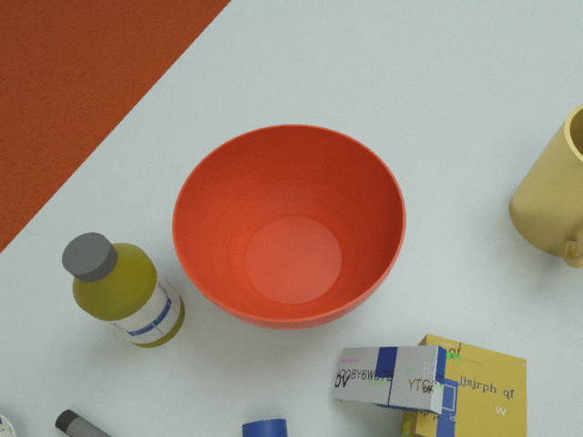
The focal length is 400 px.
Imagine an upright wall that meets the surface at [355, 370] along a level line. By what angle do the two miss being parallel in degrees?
approx. 40°
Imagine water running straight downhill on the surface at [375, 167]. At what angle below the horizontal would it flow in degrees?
approx. 86°
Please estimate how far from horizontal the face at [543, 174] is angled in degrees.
approx. 90°
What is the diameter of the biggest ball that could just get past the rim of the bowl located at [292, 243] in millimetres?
approx. 173 mm
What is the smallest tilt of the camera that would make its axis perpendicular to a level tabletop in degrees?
approx. 32°
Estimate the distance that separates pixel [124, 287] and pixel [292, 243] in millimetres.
approx. 164 mm
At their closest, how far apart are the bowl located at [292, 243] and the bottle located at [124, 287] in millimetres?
approx. 20 mm
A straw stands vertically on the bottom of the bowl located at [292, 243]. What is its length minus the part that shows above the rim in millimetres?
approx. 85 mm
